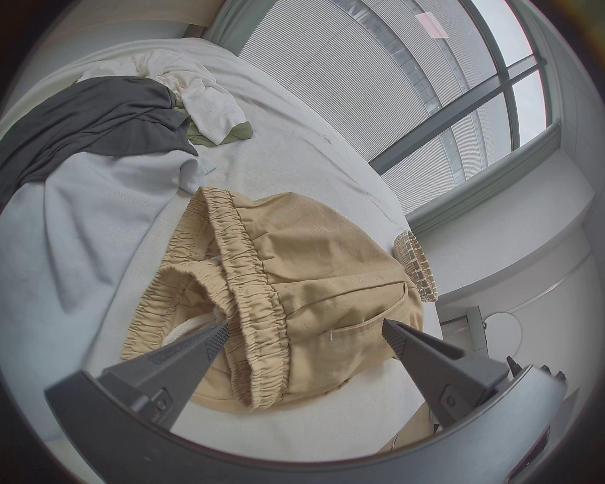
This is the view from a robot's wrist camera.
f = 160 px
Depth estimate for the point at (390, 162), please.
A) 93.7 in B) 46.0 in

B

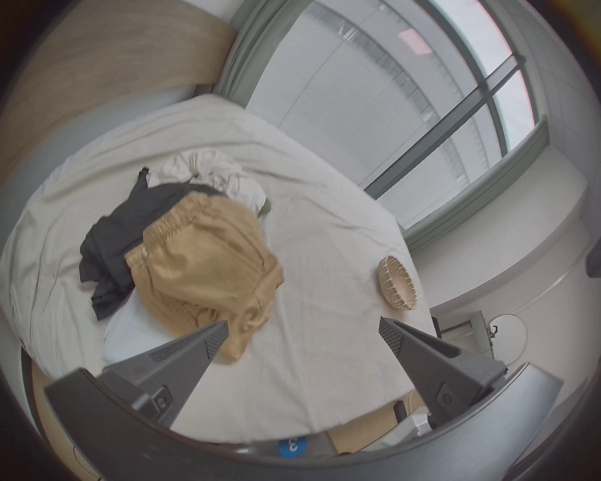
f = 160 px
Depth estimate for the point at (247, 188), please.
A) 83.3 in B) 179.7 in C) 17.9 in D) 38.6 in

C

